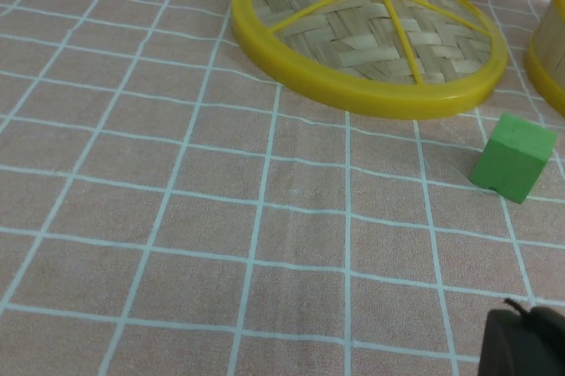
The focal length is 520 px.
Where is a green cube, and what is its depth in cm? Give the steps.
Location: (515, 156)
Opposite edges: (497, 192), (532, 123)
Span in pixels = sqrt((532 - 497)^2 + (192 - 123)^2) = 77 px
Actual span ≈ 4.7 cm
Distance from the camera = focal length * actual span / span in pixels = 520 * 4.7 / 77 = 31.7 cm
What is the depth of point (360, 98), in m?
0.351
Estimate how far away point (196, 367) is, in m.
0.217
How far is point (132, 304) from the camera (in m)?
0.231
